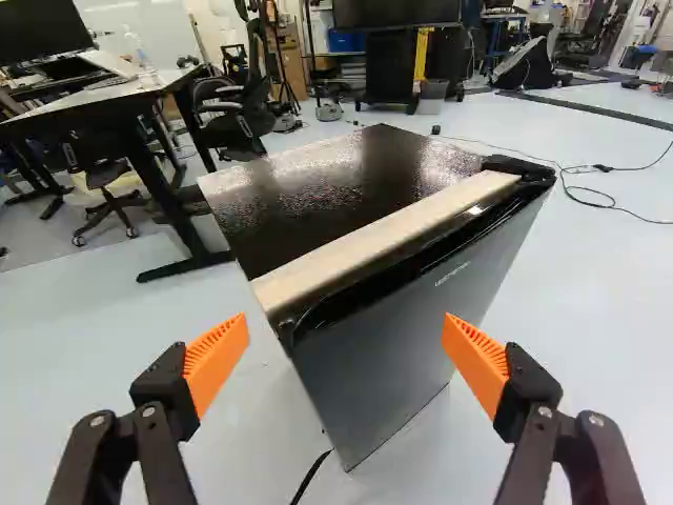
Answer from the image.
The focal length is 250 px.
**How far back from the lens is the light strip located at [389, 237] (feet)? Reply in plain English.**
In camera coordinates, the light strip located at [389, 237] has a depth of 1.0 ft.

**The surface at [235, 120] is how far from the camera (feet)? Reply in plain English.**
The range from the camera to the surface at [235, 120] is 5.0 ft.

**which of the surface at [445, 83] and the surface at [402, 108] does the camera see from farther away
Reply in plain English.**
Between the surface at [445, 83] and the surface at [402, 108], the greater distance from the camera belongs to the surface at [402, 108].

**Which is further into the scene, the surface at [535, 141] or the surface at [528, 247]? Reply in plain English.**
Checking the surface at [535, 141] against the surface at [528, 247], the farther from the camera turns out to be the surface at [535, 141].

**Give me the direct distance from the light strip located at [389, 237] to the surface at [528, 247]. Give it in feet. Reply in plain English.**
Measured point to point, the light strip located at [389, 237] and the surface at [528, 247] are 5.0 ft apart.

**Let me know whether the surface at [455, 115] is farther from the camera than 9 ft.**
yes

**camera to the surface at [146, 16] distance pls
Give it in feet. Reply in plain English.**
The surface at [146, 16] sits 11.0 ft from the camera.

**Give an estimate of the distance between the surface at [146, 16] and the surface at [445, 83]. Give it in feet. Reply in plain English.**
The vector from the surface at [146, 16] to the surface at [445, 83] has a length of 14.0 ft.

